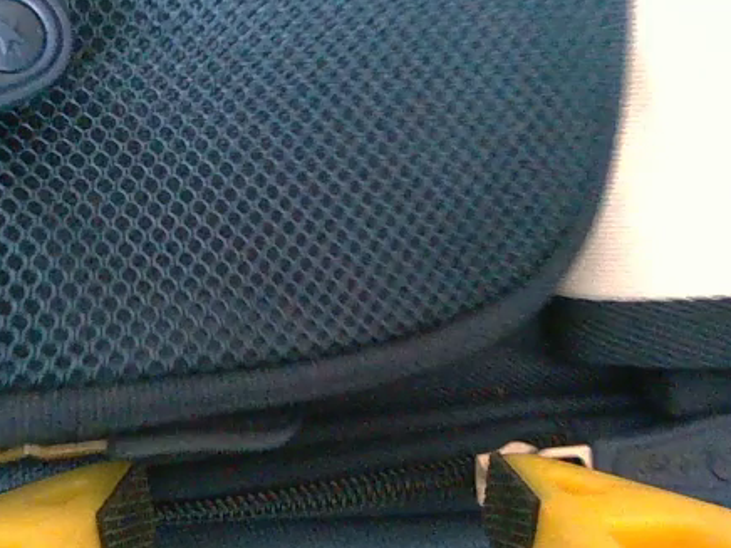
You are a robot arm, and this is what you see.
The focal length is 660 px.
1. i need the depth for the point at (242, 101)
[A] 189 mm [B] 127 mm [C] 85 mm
C
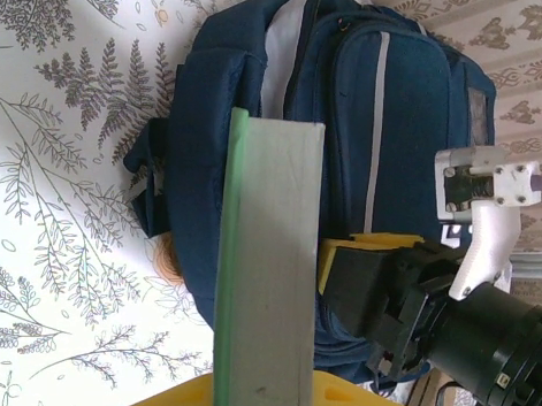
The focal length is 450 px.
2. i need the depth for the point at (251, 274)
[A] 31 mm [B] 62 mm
B
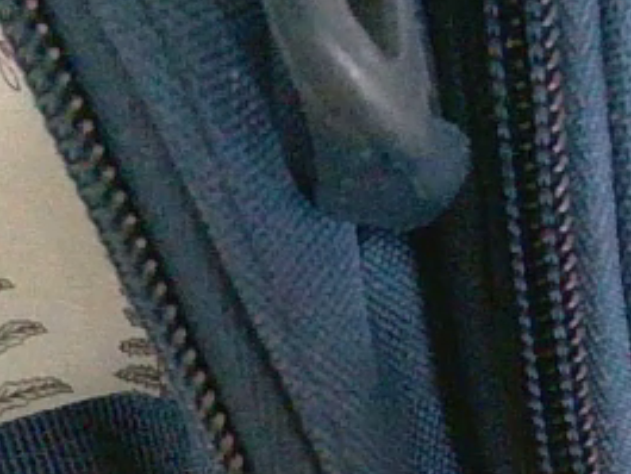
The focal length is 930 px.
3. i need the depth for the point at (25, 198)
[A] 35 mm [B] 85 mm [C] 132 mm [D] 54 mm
C
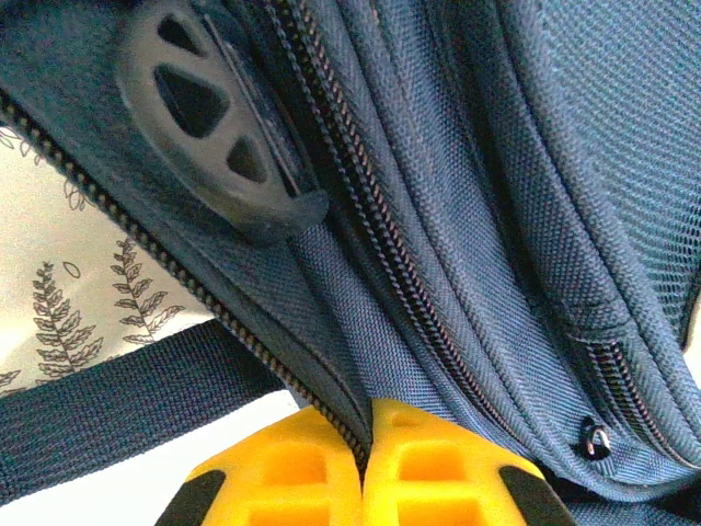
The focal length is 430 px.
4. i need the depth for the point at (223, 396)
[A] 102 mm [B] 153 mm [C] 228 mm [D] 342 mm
A
